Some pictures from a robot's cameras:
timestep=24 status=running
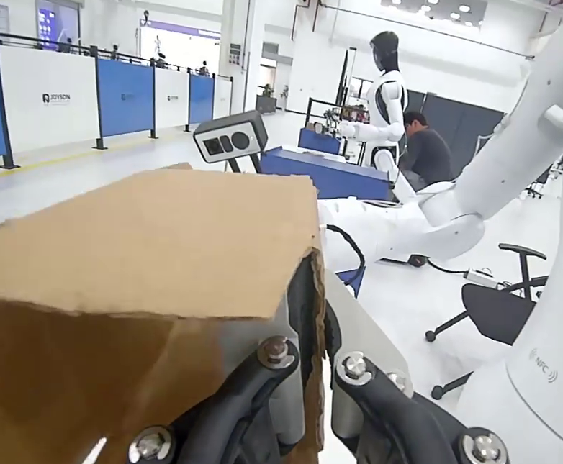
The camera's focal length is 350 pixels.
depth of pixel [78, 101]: 4.1 metres
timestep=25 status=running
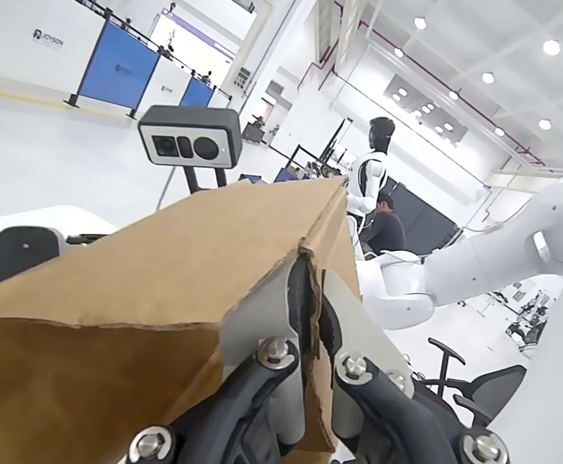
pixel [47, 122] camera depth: 3.3 metres
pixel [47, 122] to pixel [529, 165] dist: 7.7 metres
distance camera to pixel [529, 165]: 6.5 metres
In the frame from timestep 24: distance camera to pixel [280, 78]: 7.4 metres
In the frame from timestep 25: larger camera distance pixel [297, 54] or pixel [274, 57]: Pixel [297, 54]
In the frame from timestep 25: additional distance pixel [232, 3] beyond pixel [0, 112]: 3.5 metres
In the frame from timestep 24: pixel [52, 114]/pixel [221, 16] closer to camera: Pixel [52, 114]
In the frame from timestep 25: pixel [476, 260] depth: 0.5 metres
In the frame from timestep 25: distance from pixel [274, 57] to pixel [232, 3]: 1.9 metres
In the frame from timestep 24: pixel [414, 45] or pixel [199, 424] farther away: Pixel [414, 45]
